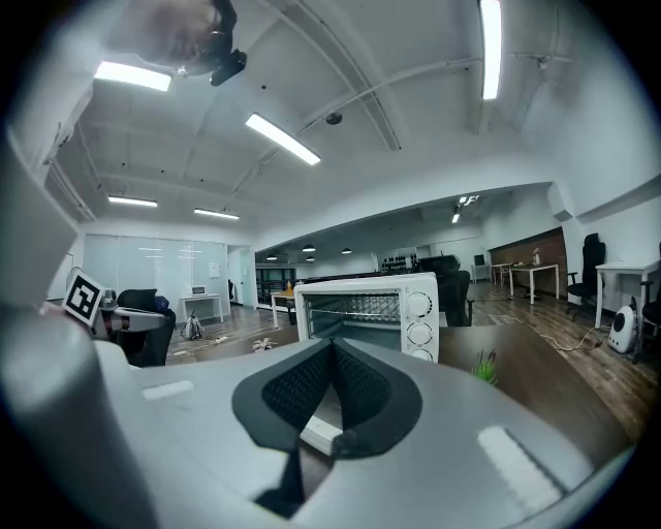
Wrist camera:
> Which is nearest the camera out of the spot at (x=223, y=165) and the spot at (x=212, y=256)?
spot at (x=223, y=165)
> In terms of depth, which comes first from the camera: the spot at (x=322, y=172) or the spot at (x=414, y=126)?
spot at (x=414, y=126)
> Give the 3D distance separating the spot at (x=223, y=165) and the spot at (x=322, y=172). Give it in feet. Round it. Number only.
7
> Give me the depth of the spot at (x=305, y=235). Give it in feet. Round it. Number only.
11
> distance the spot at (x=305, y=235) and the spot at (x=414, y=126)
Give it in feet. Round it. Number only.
9
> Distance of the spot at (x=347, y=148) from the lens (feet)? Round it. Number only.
7
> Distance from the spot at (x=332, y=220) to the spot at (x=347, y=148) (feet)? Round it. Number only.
4
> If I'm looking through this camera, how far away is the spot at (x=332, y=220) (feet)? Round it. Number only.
9
